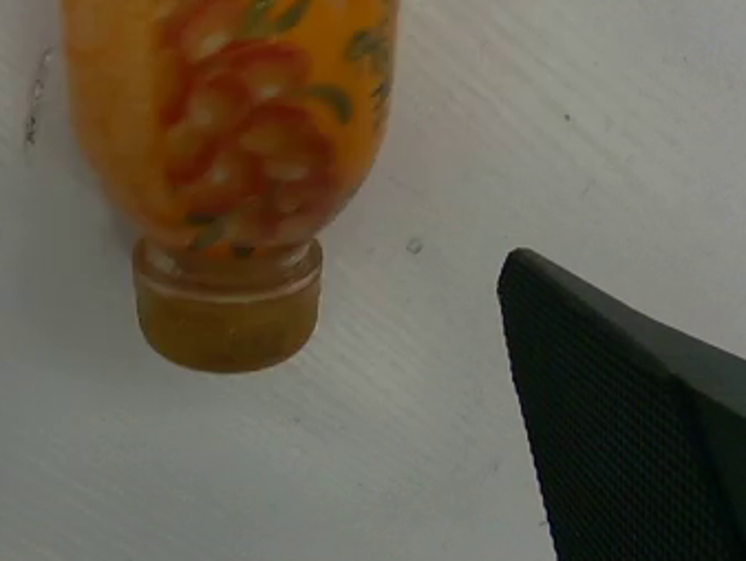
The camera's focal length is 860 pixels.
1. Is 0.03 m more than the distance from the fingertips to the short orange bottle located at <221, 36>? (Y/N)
N
